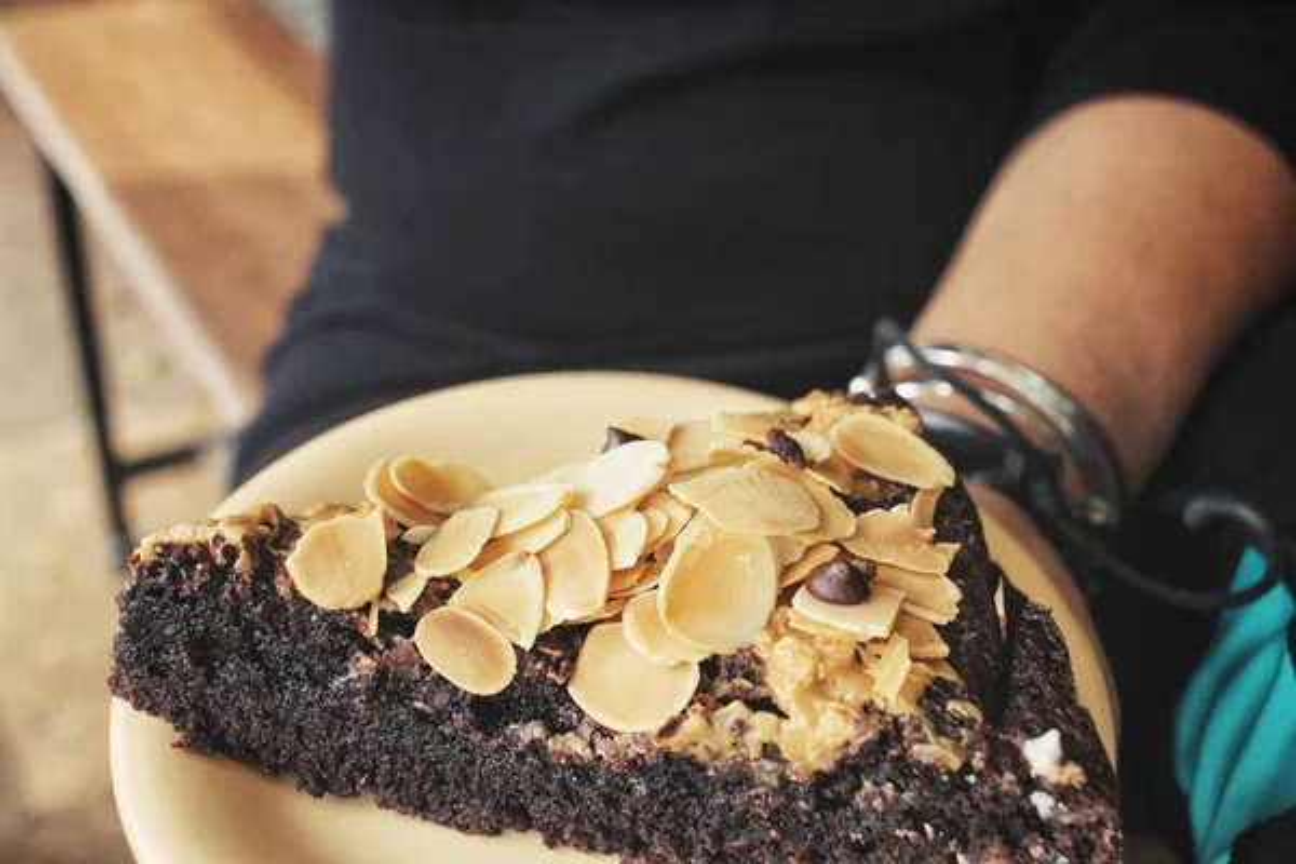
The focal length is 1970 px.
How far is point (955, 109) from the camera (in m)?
0.56
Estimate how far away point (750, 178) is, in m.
0.55
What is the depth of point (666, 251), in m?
0.56
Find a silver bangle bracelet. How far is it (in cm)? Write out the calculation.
Pixel: (1022, 409)
Endpoints: (891, 348), (1124, 478)
Apparent size = sqrt((1124 - 891)^2 + (478 - 348)^2) = 267 px
Physical size: about 6.5 cm
Distance = focal length * physical size / apparent size = 1970 * 6.5 / 267 = 48.0 cm
